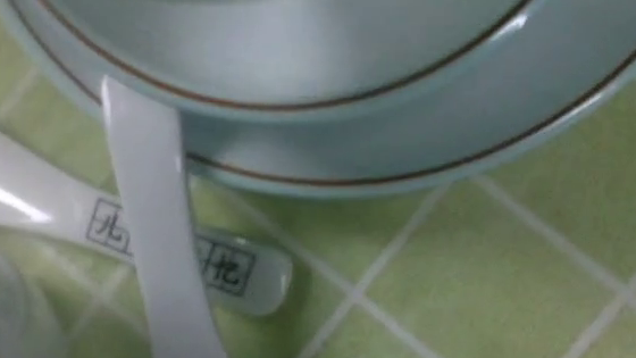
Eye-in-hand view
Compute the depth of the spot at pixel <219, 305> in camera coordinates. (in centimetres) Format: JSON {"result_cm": 24.0}
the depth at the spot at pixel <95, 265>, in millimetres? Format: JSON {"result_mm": 249}
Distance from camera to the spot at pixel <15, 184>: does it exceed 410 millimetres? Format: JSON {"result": false}
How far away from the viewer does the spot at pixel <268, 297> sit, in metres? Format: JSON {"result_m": 0.238}
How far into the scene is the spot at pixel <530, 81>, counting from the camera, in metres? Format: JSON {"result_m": 0.217}
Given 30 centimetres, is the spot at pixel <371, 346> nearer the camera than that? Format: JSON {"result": true}
